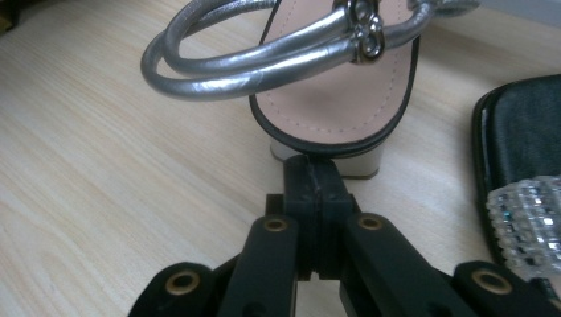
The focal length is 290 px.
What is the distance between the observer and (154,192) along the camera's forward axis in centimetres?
14.6

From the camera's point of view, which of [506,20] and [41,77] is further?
[41,77]

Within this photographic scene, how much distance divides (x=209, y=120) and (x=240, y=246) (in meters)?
0.067

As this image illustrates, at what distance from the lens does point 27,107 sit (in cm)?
17.9

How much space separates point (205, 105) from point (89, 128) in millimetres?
72

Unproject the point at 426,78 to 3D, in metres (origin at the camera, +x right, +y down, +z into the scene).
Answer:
(0.071, -0.039, 0.137)

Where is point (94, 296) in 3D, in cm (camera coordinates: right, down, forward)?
(-8.8, 6.5, 13.6)

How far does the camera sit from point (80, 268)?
0.141 metres

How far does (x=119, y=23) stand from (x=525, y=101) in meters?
0.225

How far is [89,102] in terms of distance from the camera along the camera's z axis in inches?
6.74

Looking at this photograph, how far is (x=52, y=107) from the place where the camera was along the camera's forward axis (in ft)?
0.574

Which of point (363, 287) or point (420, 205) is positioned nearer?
point (363, 287)

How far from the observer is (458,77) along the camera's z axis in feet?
0.441

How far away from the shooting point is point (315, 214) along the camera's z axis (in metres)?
0.078

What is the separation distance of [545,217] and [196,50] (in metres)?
0.174

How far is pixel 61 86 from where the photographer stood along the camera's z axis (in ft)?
0.588

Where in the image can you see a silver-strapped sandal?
(331,99)

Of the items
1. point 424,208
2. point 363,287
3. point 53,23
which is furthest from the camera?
point 53,23
